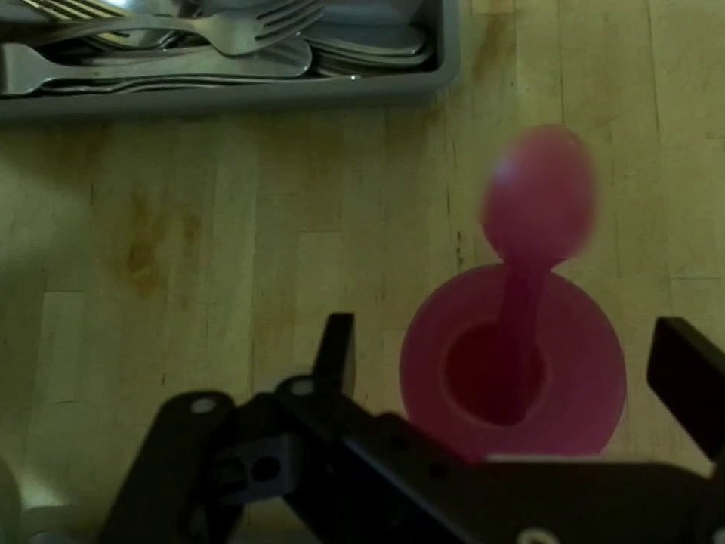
Operator: Looking at this photo, what's the depth of the surface at column 117, row 412?
Robot: 11.6 inches.
Operator: Estimate the true distance between the surface at column 55, row 99 and the surface at column 100, row 338.
Robot: 4.9 inches.
Operator: How far apart are the surface at column 144, row 221 and the surface at column 156, row 292 in real space, point to point?
Robot: 1.6 inches.
Operator: Estimate how far from the lens the surface at column 100, row 338 is.
Robot: 12.0 inches.
Operator: The surface at column 55, row 99 — depth?
Robot: 11.2 inches.
Operator: What's the camera's distance to the surface at column 205, row 384?
Robot: 11.4 inches.
Operator: Can you measure the surface at column 205, row 384 to the surface at column 117, row 412?
Robot: 1.9 inches.
